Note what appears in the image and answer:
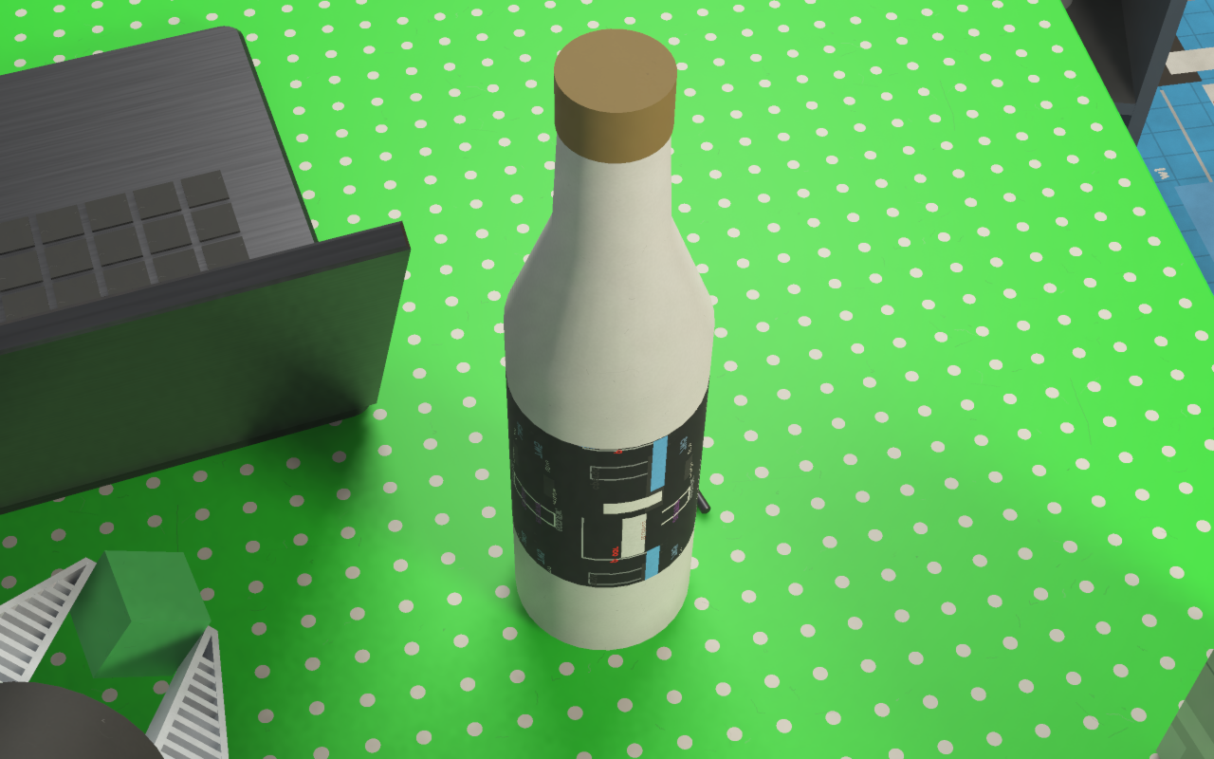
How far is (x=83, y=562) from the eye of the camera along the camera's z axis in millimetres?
489

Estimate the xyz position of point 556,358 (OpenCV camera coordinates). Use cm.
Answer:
(-1.4, -0.6, 48.6)

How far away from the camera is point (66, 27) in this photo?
2.571ft

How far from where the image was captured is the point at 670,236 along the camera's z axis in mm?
474

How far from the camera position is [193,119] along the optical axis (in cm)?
73.3

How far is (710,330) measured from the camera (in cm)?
50.2

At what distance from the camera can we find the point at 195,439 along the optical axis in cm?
61.2

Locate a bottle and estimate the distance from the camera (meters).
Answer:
(608, 360), 0.482 meters

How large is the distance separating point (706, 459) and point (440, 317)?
119 mm

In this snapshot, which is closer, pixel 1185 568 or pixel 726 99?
pixel 1185 568

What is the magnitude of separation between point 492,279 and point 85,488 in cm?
17.3

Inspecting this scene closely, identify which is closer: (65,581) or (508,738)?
(65,581)

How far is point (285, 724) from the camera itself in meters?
0.579

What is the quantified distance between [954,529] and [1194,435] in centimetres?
10.2

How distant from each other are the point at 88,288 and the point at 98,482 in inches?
3.34

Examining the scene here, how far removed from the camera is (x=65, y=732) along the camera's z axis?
414mm

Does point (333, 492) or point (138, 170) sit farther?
point (138, 170)

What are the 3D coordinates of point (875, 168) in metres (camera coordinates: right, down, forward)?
(0.111, -0.087, 0.739)
